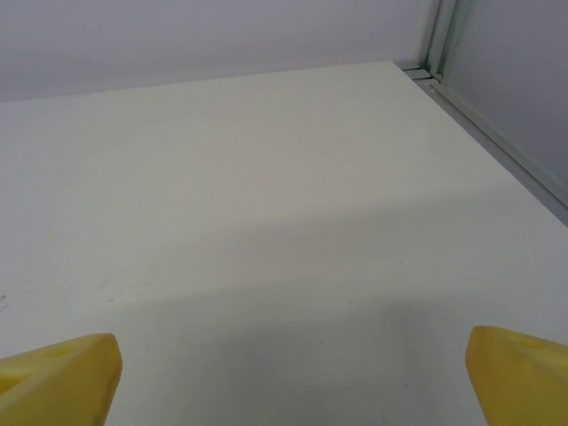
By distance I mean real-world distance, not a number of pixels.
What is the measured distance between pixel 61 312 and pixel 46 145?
0.577ft

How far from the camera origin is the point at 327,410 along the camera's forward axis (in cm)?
14.9

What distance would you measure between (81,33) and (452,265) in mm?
401

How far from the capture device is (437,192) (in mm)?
244

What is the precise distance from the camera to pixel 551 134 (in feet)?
1.051

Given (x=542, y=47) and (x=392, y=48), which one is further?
(x=392, y=48)

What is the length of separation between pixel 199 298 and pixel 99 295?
0.184 ft

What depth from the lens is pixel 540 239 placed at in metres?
0.213

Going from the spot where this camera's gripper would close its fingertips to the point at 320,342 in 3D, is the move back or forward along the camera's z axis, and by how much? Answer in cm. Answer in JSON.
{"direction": "forward", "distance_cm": 7.7}

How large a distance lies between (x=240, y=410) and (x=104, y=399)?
78 millimetres

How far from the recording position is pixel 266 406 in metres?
0.151

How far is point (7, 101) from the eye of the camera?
34.8cm

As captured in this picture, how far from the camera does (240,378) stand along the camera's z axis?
15.9 cm

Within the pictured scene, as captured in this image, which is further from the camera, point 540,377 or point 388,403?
point 388,403

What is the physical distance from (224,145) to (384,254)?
0.523 feet

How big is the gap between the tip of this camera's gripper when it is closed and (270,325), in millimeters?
87

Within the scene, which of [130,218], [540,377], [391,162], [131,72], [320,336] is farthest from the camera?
[131,72]

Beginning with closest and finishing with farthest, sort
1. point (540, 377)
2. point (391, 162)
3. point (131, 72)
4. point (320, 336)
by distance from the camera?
point (540, 377) → point (320, 336) → point (391, 162) → point (131, 72)

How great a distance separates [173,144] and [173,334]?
0.171 m

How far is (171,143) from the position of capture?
0.959 ft

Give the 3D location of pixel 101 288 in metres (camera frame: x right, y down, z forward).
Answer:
(-0.104, 0.043, 0.194)

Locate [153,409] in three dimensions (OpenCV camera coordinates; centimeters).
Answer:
(-5.8, 8.7, 15.1)

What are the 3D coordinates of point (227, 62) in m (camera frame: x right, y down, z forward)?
(-0.066, -0.170, 0.392)

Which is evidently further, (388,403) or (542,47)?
(542,47)

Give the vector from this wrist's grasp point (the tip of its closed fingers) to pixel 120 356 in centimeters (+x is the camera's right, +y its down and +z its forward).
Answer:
(-4.7, 0.4, 0.2)

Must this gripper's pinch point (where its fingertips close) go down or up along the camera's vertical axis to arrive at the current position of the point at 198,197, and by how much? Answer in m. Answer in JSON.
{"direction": "up", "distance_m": 0.046}

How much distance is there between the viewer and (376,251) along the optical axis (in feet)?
0.685
